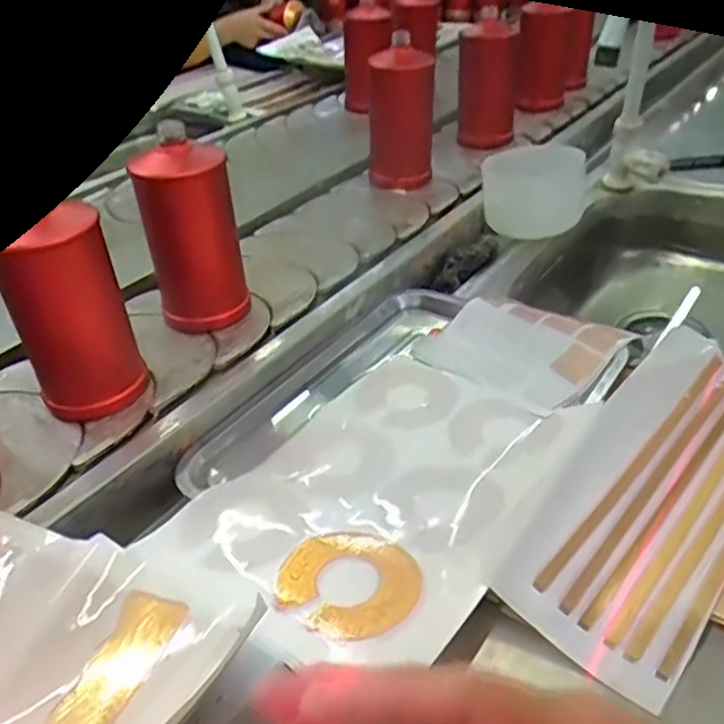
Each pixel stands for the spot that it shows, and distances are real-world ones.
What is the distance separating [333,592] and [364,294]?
36.0cm

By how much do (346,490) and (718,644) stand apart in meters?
0.26

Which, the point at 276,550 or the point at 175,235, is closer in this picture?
the point at 276,550

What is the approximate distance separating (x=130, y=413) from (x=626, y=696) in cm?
42.3

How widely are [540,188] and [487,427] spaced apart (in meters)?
0.41

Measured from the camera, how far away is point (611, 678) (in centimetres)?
37.7

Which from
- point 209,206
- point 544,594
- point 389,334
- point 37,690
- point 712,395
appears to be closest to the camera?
point 37,690

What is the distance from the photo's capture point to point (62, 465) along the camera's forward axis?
530 millimetres

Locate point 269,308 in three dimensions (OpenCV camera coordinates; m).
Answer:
(-0.096, -0.056, 0.705)

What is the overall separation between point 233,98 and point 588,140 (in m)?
0.66

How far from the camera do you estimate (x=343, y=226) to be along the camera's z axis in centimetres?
83.1

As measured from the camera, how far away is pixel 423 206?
33.98 inches

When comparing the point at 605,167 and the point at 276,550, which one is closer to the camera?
the point at 276,550

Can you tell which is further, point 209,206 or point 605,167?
point 605,167

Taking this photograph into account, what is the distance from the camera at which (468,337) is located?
26.15 inches

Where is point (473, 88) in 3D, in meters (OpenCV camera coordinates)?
(0.177, -0.434, 1.077)

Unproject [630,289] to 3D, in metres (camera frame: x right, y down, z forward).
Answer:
(0.343, -0.093, 0.864)

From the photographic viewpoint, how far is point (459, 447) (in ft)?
1.77

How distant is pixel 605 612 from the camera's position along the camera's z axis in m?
0.41

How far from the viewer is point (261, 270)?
2.458ft

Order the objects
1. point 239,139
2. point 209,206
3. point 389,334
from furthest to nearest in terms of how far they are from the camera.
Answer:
point 239,139 > point 389,334 > point 209,206

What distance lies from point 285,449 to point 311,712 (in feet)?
1.22

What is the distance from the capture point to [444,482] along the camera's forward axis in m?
0.51
